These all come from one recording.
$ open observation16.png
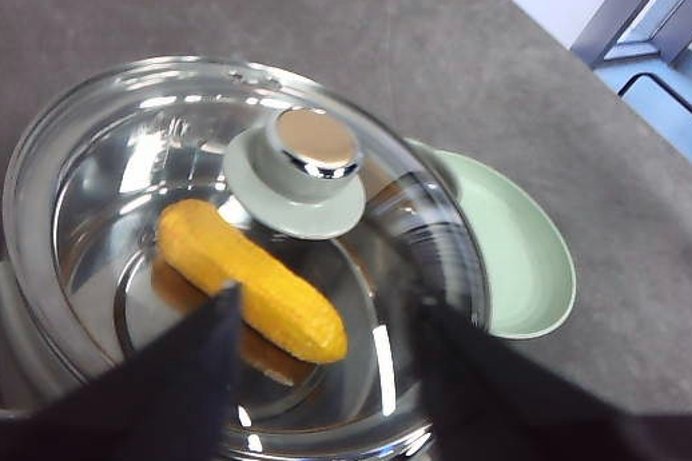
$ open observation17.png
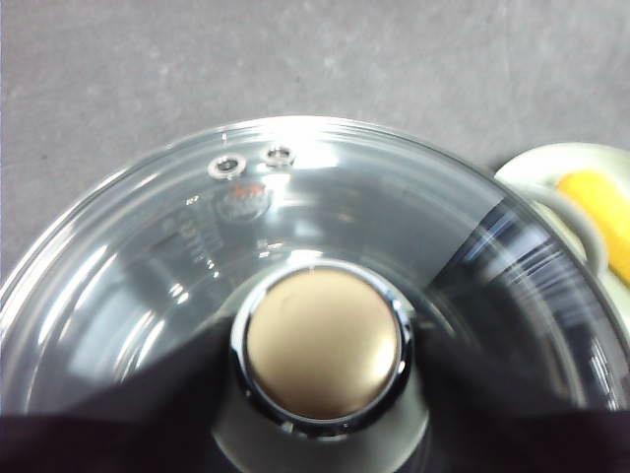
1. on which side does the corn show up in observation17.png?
Right.
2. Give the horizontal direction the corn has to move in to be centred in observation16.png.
Right.
